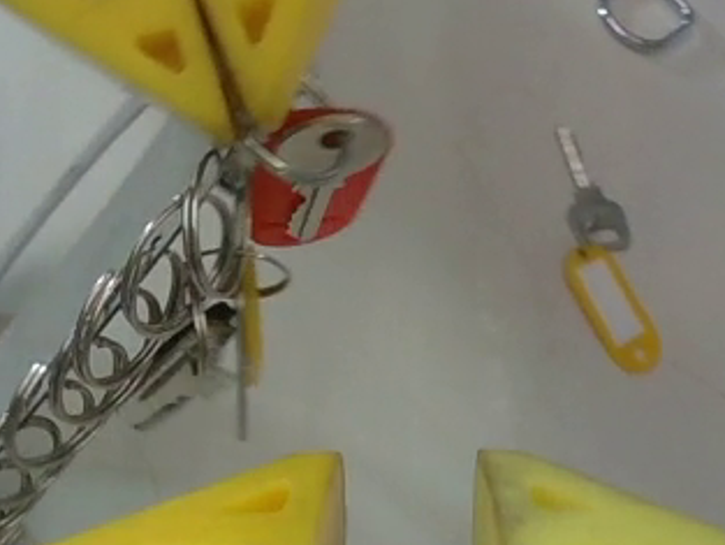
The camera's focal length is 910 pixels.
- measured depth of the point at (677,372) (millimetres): 321
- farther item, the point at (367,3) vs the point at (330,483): point at (367,3)
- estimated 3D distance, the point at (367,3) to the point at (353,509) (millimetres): 186
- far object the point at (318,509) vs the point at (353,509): point at (353,509)
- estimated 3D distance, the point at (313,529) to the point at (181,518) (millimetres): 11
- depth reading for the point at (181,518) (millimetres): 79
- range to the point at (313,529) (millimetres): 76
